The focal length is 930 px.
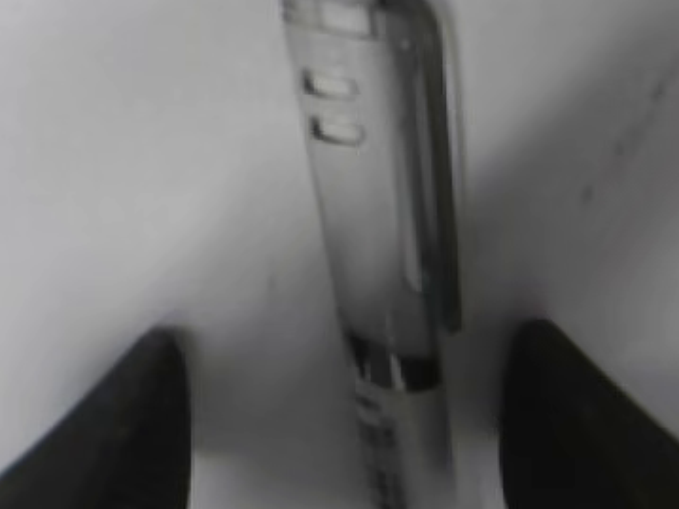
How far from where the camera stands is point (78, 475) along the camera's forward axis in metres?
0.086

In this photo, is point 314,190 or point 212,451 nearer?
point 314,190

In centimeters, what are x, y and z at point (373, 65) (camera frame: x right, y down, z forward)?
(0.4, -2.0, 9.5)

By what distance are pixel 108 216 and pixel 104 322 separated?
1.5cm

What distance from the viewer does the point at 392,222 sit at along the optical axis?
0.103 metres

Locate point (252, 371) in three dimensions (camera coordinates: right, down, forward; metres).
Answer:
(-0.011, 0.015, 0.118)

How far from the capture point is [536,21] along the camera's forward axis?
0.307ft

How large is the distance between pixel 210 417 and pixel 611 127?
0.062 meters

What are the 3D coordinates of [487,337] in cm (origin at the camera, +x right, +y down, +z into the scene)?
(1.8, 1.0, 11.4)

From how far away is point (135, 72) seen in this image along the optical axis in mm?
99

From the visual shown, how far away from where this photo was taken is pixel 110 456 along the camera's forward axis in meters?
0.090

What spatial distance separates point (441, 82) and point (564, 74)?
0.013 meters

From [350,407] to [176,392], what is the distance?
0.88 inches

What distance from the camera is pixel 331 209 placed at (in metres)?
0.104

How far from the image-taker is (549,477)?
102mm

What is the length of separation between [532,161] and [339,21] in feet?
0.086

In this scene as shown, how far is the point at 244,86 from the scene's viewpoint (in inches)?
3.88

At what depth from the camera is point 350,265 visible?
10.5cm
